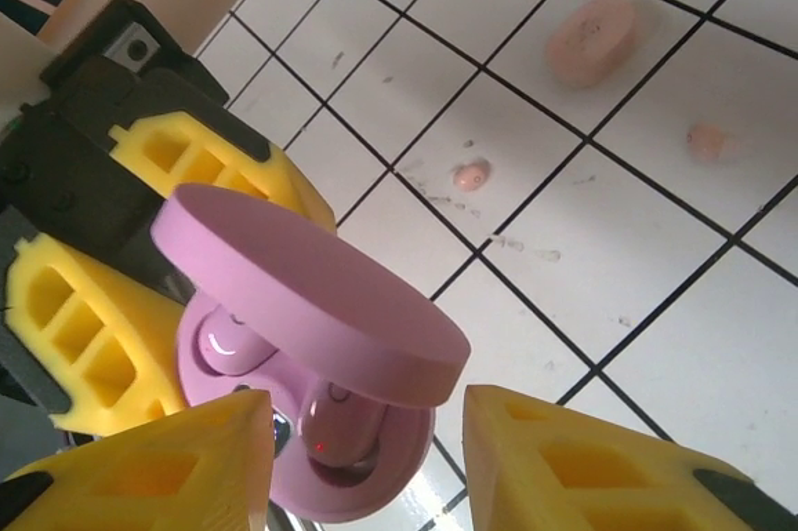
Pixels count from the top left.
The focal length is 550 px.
In a depth visualization where nearer surfaces are drawn brighter, which would appear darker, the tile at (597, 251) or the case lid? The tile
To get the tile at (597, 251) sliding away from the pale pink earbud at (338, 422), which side of it do I hit, right or left, camera view? Left
Would the case lid have a smaller row number than the pale pink earbud at (338, 422) in an image array where row 0 is the top? Yes
Measuring how far the tile at (597, 251) is from the case lid, with the tape's end hooked on the tile at (597, 251), which way does the tape run across the photo: right or left? Left
In a re-render with exponential distance fog, which would show stronger contrast, the tile at (597, 251) or the case lid? The case lid
If the photo is trimmed a little at a time from the bottom, which of the case lid or the pale pink earbud at (338, 422) gets cut off first? The pale pink earbud
